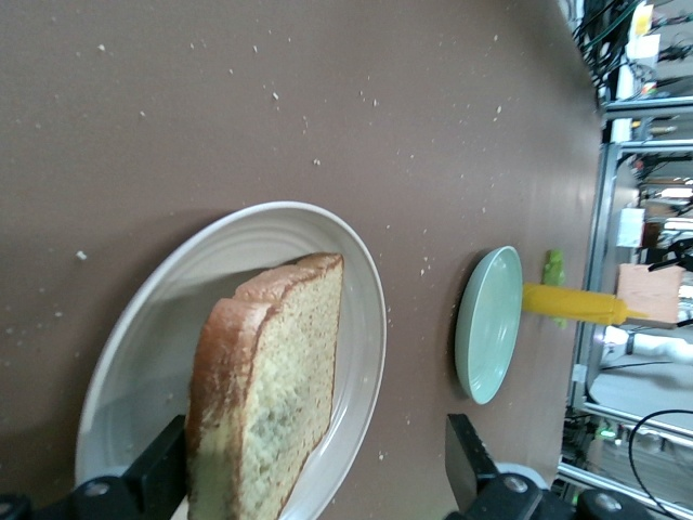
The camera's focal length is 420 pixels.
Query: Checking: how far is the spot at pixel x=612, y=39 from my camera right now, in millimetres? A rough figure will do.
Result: 1005 millimeters.
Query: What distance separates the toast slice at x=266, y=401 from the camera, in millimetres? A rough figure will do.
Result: 159 millimeters.
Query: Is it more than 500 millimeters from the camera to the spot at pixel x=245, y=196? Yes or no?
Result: No.
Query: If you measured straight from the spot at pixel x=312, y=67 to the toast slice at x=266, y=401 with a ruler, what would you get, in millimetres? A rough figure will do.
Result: 190 millimeters.
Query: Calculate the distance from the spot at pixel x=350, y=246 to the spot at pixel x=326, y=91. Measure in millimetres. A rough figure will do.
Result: 97 millimeters.
